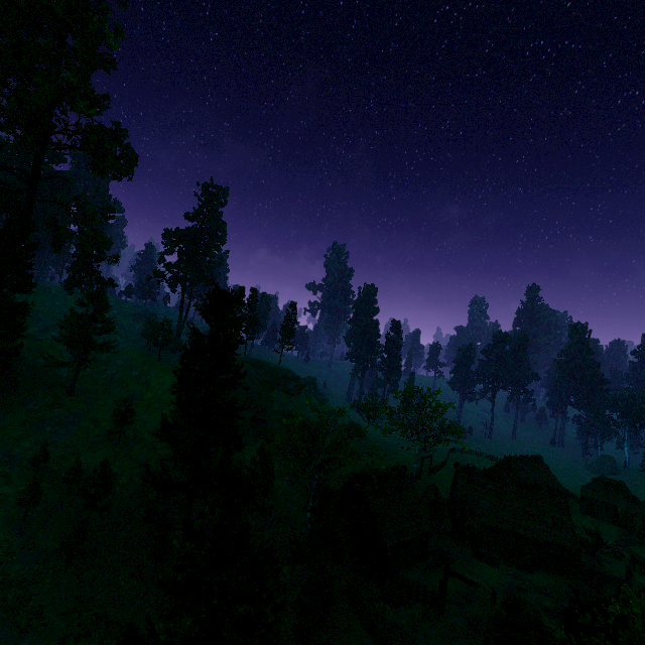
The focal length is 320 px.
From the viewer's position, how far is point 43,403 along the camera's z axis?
1741 inches

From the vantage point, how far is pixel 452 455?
244ft

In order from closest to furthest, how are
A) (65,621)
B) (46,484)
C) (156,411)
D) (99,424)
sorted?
(65,621), (46,484), (99,424), (156,411)

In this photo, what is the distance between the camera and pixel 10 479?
3262cm

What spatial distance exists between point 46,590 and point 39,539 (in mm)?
5264

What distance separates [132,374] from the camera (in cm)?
5862

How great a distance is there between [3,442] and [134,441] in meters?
13.1

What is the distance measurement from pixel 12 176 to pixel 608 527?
140 metres

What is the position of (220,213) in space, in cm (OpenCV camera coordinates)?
(-2482, -2653, 7825)

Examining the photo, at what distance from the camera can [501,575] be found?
33219 millimetres

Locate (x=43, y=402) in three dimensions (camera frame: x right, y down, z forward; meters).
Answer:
(-38.34, 11.02, 44.38)

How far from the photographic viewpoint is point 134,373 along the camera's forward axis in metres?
58.9

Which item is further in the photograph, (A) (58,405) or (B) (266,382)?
(B) (266,382)

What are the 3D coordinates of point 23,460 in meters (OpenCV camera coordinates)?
(-33.33, 15.34, 35.97)

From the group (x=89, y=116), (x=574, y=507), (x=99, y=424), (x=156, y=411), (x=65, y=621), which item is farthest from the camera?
(x=574, y=507)

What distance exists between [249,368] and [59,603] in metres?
47.3

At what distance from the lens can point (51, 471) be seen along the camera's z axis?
119ft

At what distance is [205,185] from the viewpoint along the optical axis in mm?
78125

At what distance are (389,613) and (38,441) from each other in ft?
140

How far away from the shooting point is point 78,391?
164 feet

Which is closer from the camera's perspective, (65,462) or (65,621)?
(65,621)

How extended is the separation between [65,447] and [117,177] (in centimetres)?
3943

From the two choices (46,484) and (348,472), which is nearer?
(46,484)
